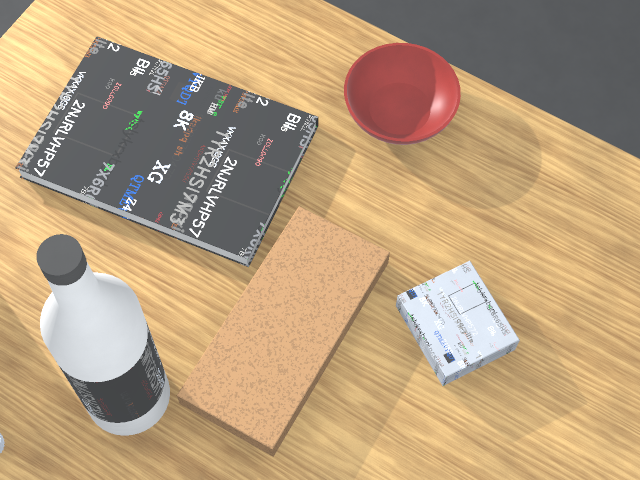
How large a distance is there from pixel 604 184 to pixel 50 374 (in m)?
0.563

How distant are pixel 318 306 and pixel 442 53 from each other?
3.696ft

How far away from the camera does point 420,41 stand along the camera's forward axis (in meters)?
2.049

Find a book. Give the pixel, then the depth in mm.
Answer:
[170,150], 1089 mm

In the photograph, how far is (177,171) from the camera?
107.9 centimetres

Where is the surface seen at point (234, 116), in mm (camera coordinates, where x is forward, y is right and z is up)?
(1106, -85, 123)

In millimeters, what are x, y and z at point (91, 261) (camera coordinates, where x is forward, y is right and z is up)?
(1059, -218, -21)

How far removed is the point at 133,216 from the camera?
106.8cm

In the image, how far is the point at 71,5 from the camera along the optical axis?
46.79 inches

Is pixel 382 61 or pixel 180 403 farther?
pixel 382 61

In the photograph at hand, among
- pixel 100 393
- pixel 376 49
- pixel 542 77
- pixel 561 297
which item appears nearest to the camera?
pixel 100 393

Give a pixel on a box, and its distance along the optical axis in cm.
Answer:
(284, 330), 100.1 cm

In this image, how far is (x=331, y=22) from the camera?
118.1 cm

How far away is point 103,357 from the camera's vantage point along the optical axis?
2.674ft

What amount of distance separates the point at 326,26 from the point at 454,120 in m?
0.174

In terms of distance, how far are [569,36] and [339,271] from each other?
1.193 metres

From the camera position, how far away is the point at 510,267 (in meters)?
1.059

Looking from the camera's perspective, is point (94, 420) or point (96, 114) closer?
point (94, 420)

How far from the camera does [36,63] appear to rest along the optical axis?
45.51 inches
